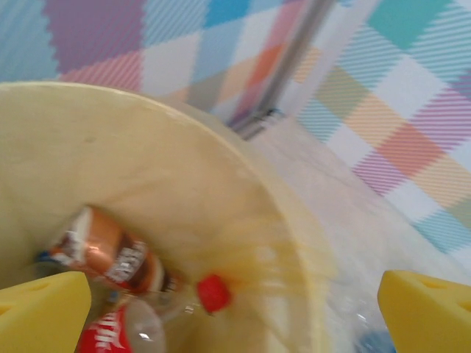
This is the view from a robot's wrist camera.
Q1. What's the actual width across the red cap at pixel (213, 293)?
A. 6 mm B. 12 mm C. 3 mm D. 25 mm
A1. D. 25 mm

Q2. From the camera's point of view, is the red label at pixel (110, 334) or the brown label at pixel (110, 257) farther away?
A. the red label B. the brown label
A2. B. the brown label

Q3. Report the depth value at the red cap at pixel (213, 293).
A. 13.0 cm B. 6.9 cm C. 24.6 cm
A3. C. 24.6 cm

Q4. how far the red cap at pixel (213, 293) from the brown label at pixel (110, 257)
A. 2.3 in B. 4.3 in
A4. B. 4.3 in

